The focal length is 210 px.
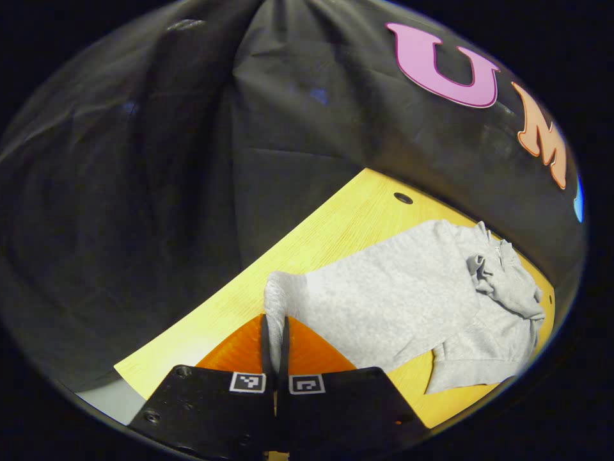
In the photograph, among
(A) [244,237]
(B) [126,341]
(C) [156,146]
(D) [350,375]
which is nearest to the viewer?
(D) [350,375]

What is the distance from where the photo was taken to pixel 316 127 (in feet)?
1.61

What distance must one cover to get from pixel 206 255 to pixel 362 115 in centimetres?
65.5

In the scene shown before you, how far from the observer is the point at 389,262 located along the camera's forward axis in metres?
0.26

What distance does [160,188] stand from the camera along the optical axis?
32.8cm

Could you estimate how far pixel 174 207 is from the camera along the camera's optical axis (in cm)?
38.9

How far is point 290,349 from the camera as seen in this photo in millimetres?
95

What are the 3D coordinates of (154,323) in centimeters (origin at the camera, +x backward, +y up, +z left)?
(-42.0, -31.5, 43.9)

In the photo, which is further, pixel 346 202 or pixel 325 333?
pixel 346 202

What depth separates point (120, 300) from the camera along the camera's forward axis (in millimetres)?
299

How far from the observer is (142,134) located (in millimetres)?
226

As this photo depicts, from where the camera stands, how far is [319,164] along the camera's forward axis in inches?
22.06

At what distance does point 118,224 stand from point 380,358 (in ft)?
1.48

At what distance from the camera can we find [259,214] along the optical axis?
66.5 centimetres

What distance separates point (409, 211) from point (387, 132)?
0.26 m

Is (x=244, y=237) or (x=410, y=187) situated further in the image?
(x=244, y=237)

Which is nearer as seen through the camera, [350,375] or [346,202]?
[350,375]

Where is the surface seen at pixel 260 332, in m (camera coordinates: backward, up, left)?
(-0.110, -0.072, 0.027)

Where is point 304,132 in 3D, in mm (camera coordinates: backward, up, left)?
(-500, 301, -2)

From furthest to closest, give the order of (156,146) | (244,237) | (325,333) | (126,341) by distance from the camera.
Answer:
(244,237) → (126,341) → (156,146) → (325,333)

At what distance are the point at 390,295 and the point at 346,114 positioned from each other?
50.2 cm

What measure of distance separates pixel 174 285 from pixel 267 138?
1.766 ft

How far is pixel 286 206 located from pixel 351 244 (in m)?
0.40
